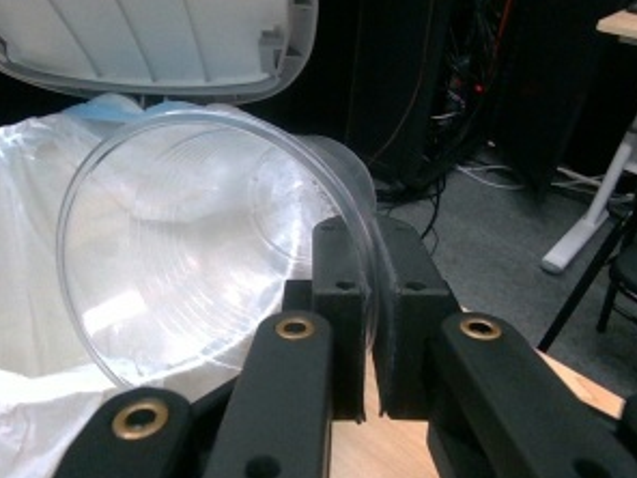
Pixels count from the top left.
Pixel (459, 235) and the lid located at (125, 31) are 157.5 cm apart.
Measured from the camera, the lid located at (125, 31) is 24.2 cm away.
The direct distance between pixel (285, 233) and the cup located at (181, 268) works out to 3.9 cm.
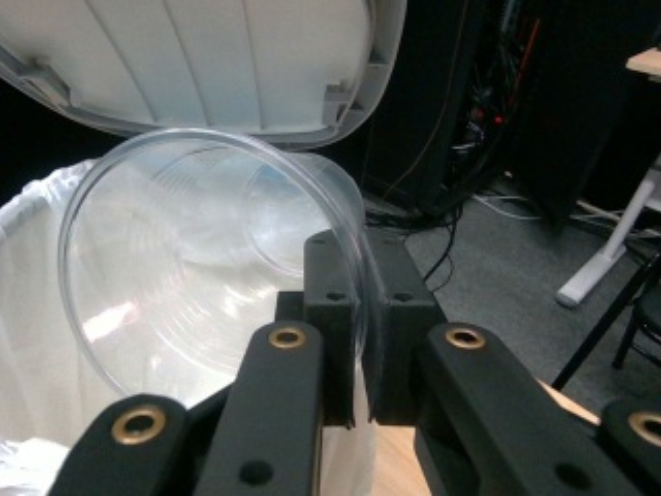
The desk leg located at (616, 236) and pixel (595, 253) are 14.7 cm apart.
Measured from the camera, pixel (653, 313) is 85.9 cm away.
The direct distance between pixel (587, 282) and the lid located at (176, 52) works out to 166.8 cm.
